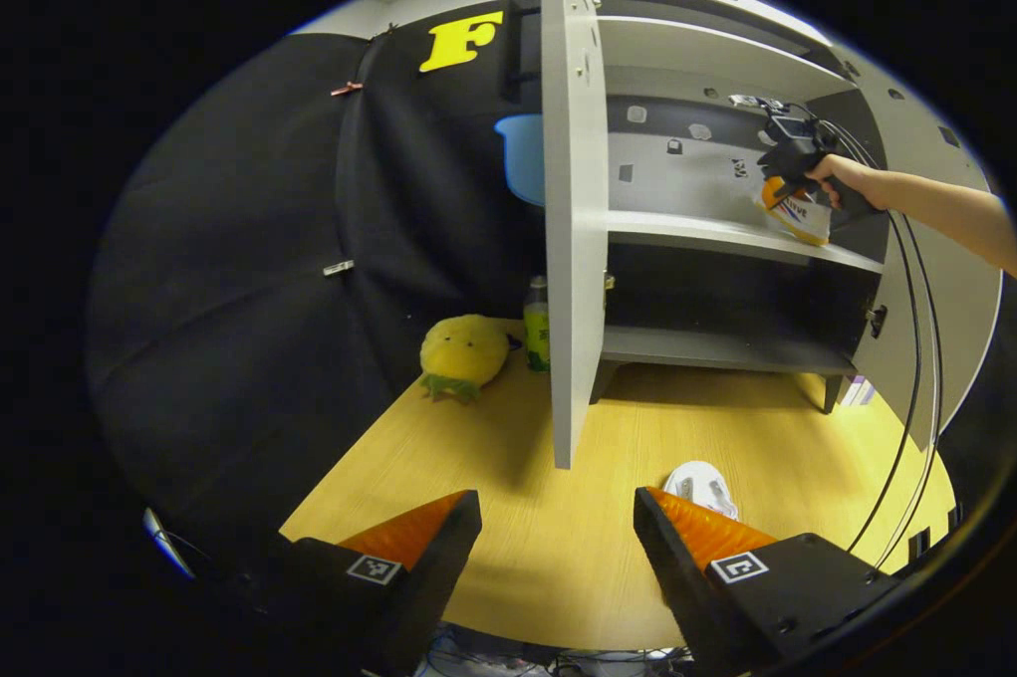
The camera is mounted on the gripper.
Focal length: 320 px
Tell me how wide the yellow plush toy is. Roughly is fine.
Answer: 6 in.
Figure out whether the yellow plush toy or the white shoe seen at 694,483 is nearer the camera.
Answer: The white shoe.
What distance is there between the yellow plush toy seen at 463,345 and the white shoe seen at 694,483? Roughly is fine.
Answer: 17 in.
